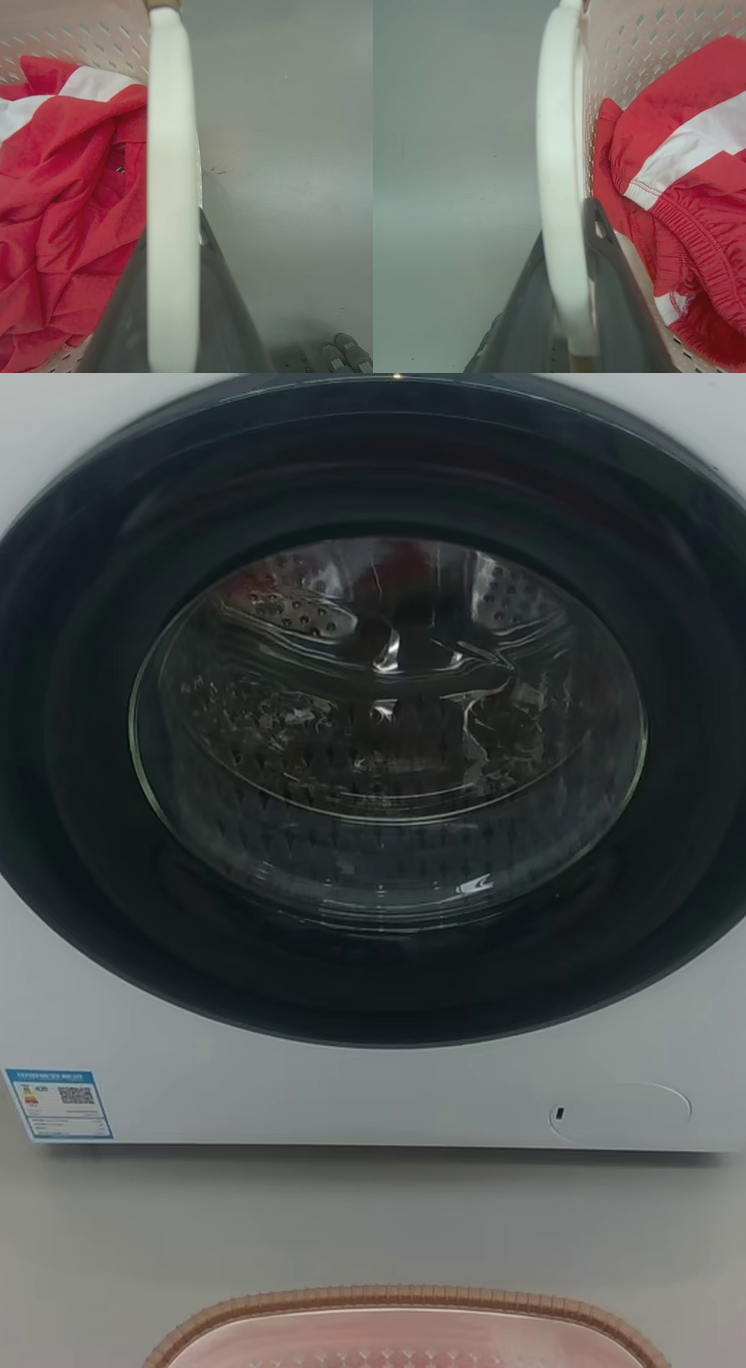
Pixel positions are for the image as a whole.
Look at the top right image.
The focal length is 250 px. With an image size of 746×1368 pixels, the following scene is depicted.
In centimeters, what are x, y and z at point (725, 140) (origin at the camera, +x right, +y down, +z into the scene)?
(10.8, -3.0, 15.8)

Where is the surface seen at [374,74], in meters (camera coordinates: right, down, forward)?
(-0.280, -0.169, 0.393)

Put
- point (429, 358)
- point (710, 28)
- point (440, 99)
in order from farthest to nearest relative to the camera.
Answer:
point (440, 99) → point (429, 358) → point (710, 28)

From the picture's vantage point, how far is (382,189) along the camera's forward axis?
1.244ft

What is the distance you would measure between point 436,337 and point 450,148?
0.855 feet

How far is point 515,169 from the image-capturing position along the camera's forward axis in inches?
15.33

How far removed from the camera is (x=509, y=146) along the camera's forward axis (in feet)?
1.292

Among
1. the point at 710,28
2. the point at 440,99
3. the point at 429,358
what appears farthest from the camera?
the point at 440,99

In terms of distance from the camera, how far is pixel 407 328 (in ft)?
1.098

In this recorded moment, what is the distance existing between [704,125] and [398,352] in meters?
0.428

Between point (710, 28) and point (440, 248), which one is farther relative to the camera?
point (440, 248)

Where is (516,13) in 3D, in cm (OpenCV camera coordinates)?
(-6.8, -27.4, 40.9)

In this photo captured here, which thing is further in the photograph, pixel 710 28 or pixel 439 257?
pixel 439 257

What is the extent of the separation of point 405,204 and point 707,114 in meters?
0.395

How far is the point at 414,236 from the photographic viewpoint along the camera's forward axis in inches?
14.65

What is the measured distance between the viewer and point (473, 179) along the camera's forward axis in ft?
1.263

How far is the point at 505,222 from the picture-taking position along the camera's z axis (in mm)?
369

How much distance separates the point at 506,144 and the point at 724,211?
31.8 centimetres

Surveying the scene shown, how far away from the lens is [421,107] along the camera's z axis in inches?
15.46

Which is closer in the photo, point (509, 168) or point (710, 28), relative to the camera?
point (710, 28)

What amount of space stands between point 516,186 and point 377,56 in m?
0.291

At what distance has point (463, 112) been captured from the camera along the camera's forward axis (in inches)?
15.53
